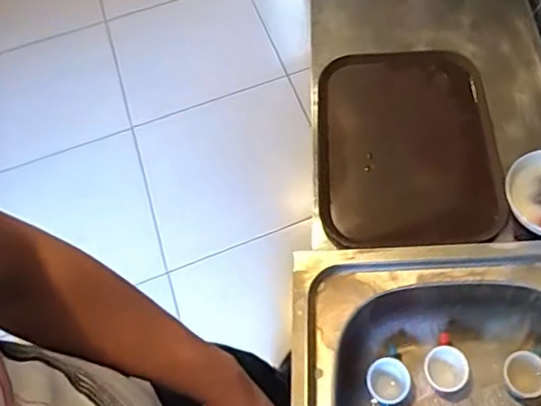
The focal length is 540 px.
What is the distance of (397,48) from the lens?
996 mm

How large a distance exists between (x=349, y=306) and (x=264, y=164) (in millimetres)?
1246

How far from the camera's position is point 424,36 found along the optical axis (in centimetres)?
99.2

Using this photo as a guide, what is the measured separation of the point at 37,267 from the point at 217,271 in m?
1.25

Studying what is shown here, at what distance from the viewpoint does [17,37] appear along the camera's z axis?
89.80 inches

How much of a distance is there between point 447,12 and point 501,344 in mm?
717

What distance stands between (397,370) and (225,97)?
1.36 metres

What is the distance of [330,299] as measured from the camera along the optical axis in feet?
2.61

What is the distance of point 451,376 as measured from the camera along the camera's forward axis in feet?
2.59

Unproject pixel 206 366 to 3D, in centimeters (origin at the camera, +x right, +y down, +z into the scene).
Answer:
(-5.6, 15.4, 54.6)

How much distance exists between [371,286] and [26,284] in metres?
0.49

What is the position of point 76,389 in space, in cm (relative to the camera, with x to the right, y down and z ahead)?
(-12.7, 12.3, 39.6)

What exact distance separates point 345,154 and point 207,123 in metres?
1.14

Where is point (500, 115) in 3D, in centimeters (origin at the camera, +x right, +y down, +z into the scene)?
(42.6, -16.3, 93.1)

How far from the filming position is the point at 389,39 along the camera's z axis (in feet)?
3.27

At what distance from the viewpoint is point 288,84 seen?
6.378 ft

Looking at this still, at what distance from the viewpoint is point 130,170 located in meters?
2.02

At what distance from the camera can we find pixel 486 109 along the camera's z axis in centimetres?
91.5
